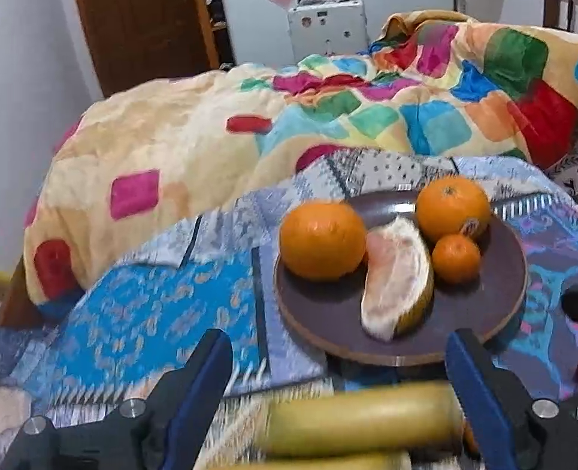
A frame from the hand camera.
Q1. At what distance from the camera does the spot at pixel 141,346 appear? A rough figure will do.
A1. Approx. 11 in.

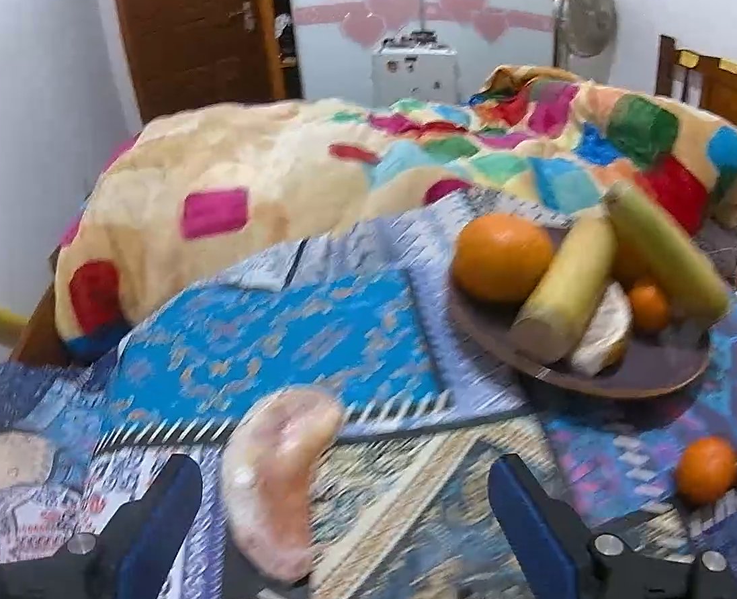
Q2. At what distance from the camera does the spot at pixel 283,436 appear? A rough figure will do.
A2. Approx. 7 in.

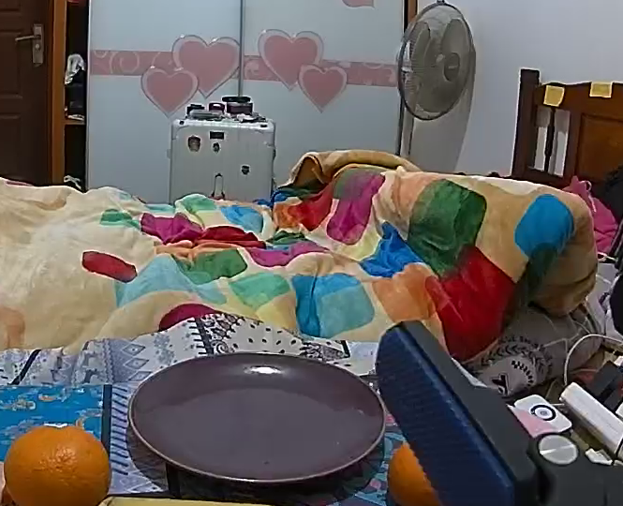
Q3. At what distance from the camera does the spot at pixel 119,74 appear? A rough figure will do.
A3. Approx. 82 in.

